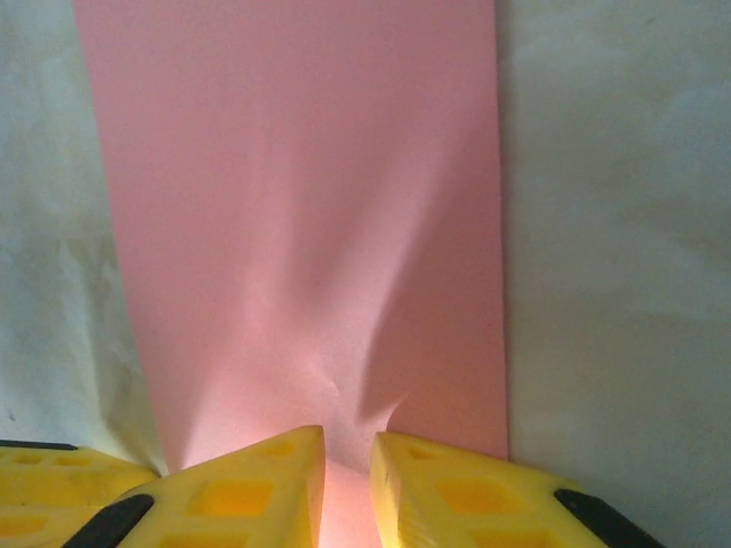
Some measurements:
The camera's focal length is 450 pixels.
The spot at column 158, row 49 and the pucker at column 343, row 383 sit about 80 millimetres from each other.
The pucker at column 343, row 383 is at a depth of 91 millimetres.
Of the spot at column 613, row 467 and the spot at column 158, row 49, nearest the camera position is the spot at column 613, row 467.
